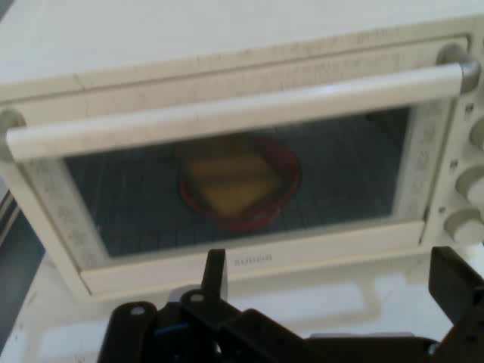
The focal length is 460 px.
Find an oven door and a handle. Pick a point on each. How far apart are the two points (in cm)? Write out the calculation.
Oven door: pixel (242, 181), depth ≈ 44.9 cm
Handle: pixel (235, 110), depth ≈ 33.9 cm
Difference in the image plane ≈ 5.4 cm
Depth difference = 44.9 − 33.9 = 11.0 cm
Straight-line distance = √(difference in the image plane² + depth difference²) = √(5.4² + 11.0²) = 12.3 cm
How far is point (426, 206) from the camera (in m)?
0.477
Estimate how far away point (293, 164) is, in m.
0.443
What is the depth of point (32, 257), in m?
0.586
